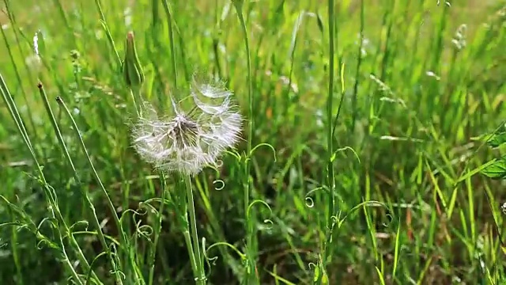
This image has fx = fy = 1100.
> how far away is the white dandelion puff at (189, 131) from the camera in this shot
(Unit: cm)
75.4 cm.
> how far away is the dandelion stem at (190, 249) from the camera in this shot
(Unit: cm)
76.8 cm.
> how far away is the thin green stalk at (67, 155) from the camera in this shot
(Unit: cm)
72.3 cm.
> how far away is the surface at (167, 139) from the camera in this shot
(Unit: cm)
74.9 cm.
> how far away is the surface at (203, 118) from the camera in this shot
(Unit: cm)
77.2 cm.
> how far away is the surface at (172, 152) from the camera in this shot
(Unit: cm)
74.0 cm.
